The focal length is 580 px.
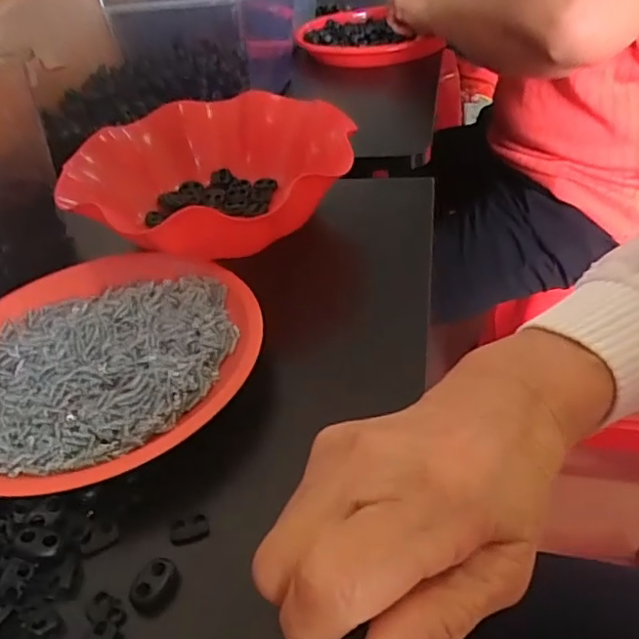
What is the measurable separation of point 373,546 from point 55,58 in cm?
81.7

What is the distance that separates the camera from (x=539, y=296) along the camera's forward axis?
875 millimetres

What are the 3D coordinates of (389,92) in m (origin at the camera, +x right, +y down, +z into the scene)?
(0.109, -0.354, 0.901)

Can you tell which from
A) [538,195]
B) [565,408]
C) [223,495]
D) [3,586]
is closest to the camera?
[565,408]

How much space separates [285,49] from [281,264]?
0.458m

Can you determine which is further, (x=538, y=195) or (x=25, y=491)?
(x=538, y=195)

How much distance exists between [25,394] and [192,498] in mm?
125

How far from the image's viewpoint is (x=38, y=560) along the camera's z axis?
0.837 ft

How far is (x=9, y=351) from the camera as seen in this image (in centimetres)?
36.8

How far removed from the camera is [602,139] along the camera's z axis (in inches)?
28.96

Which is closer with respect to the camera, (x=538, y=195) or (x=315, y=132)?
(x=315, y=132)

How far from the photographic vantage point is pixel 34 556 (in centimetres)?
25.4

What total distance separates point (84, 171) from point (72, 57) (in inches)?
15.99

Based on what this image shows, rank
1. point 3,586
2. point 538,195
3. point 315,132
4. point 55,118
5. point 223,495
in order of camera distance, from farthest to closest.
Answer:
point 538,195 → point 55,118 → point 315,132 → point 223,495 → point 3,586

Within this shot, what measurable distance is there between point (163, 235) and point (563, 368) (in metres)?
0.270

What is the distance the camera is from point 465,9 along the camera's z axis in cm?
63.8

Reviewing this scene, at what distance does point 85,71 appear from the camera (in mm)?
805

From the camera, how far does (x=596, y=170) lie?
0.756 metres

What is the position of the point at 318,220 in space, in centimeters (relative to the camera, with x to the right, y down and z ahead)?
(-0.1, -8.6, 50.1)

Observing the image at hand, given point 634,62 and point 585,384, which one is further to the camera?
point 634,62

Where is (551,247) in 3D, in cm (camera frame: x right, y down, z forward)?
(32.5, -10.1, 80.9)

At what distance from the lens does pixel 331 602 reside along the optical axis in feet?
0.499

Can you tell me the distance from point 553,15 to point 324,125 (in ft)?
0.794
